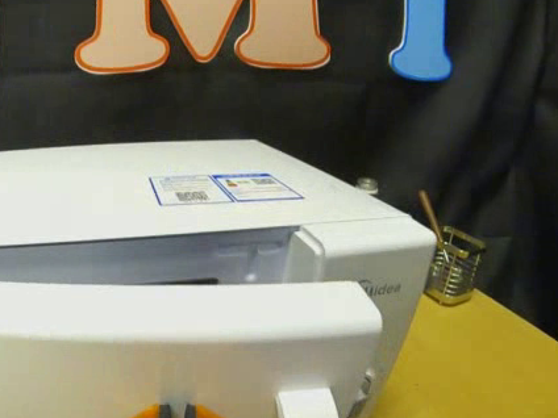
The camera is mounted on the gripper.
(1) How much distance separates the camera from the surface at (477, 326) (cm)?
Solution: It's roughly 50.9 centimeters from the lens.
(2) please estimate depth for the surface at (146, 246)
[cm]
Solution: Depth: 15.9 centimeters.
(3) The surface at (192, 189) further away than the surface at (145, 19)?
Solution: No
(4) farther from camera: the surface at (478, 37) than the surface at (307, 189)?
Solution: Yes
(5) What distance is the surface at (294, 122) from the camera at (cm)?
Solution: 57.5 centimeters from the camera.
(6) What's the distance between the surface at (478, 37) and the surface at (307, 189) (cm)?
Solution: 65.5 centimeters or so.
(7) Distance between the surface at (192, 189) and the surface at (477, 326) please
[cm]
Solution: Around 47.0 centimeters.
